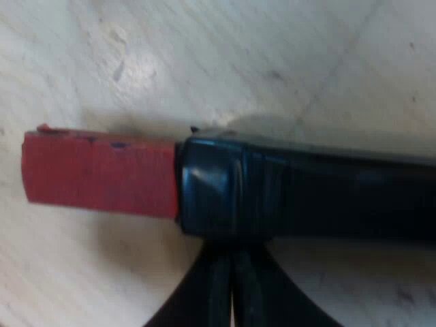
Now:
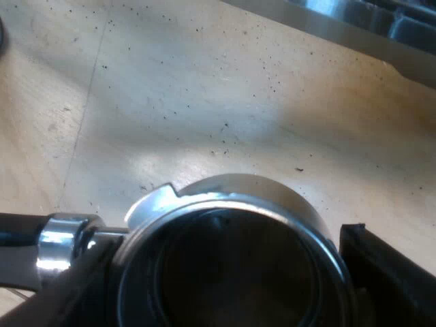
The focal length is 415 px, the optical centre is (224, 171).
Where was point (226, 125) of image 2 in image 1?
out of view
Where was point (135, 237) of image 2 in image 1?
moved
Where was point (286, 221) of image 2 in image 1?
moved
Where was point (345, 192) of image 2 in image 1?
out of view
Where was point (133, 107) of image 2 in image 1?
out of view
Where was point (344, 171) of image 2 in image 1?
out of view
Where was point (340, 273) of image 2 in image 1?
moved
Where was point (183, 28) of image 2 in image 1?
out of view
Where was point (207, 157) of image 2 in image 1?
out of view
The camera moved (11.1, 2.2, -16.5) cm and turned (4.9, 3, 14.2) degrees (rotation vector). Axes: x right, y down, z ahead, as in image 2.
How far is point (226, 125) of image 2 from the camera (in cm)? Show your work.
Match in image 1: out of view, so can't triangulate
Depth by eye ~ 25.8 cm
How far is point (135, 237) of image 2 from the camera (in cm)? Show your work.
Match in image 1: it moved, so can't triangulate
Depth by eye ~ 9.8 cm
